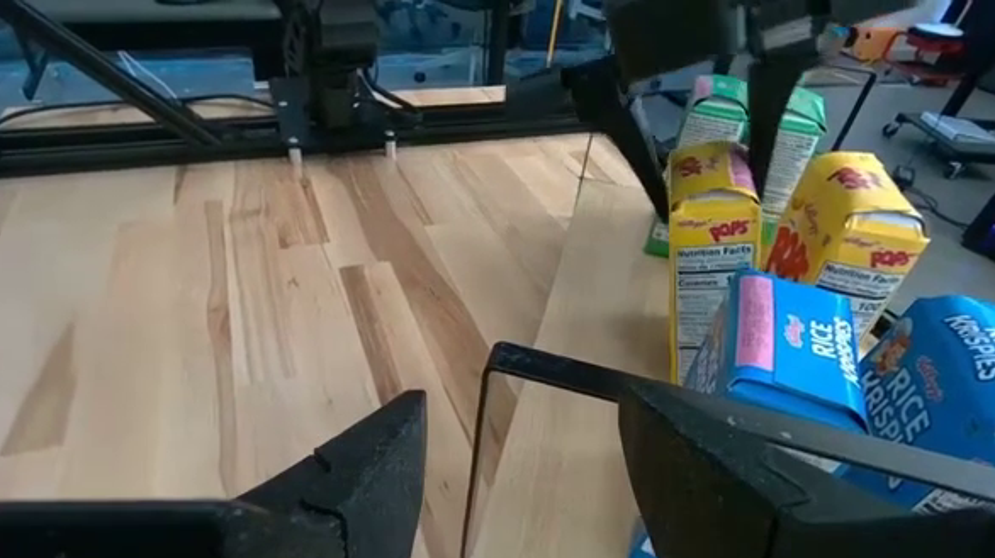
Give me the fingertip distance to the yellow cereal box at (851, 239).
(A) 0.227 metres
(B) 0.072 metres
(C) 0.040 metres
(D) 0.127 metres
A
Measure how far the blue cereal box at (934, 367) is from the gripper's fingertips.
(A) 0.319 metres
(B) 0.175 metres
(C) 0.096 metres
B
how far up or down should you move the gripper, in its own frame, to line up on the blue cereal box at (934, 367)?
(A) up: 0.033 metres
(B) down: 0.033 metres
B
